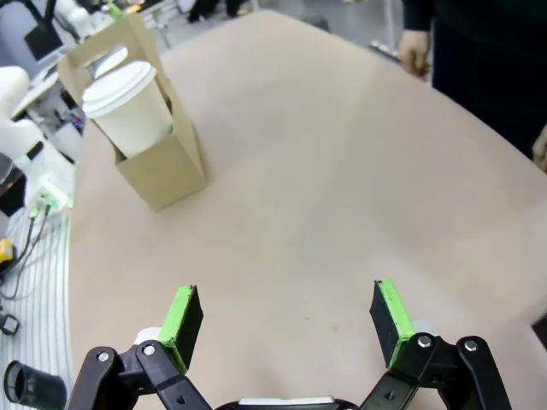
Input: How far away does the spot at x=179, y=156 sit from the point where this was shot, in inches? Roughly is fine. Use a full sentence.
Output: The z-distance from the camera to the spot at x=179, y=156 is 14 in.
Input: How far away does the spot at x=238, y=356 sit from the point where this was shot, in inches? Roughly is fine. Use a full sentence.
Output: The z-distance from the camera to the spot at x=238, y=356 is 10 in.
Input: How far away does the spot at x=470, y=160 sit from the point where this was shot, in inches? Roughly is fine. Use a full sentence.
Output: The z-distance from the camera to the spot at x=470, y=160 is 12 in.
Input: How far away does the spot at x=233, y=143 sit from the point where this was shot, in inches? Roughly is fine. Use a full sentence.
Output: The z-distance from the camera to the spot at x=233, y=143 is 17 in.
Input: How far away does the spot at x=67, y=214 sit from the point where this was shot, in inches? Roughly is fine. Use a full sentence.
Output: The z-distance from the camera to the spot at x=67, y=214 is 28 in.
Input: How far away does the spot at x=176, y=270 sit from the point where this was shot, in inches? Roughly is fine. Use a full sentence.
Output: The z-distance from the camera to the spot at x=176, y=270 is 13 in.
